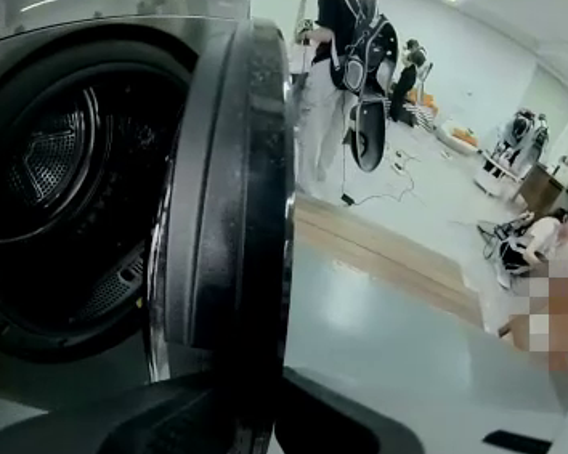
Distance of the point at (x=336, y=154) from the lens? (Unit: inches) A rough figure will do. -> 66 in
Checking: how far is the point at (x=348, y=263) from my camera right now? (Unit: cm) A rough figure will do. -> 109 cm
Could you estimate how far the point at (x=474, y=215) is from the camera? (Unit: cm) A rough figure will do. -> 228 cm
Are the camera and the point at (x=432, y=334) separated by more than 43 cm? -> yes
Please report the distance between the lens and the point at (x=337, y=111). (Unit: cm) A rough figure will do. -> 150 cm
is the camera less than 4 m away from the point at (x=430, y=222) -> yes
